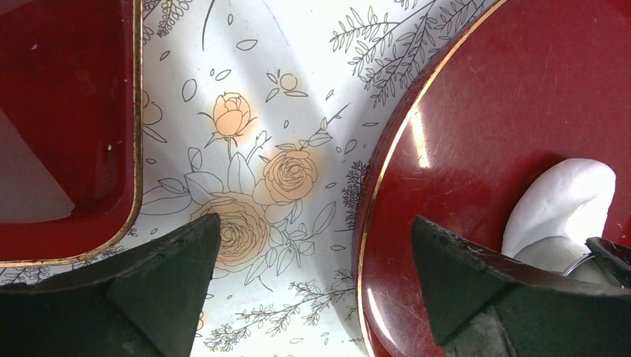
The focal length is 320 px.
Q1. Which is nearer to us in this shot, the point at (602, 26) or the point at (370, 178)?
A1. the point at (370, 178)

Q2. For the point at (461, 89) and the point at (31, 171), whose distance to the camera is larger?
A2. the point at (461, 89)

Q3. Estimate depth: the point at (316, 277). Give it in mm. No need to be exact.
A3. approx. 179 mm

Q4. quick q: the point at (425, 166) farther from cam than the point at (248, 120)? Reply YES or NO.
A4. YES

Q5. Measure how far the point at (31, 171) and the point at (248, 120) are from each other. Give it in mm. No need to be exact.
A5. approx. 86 mm

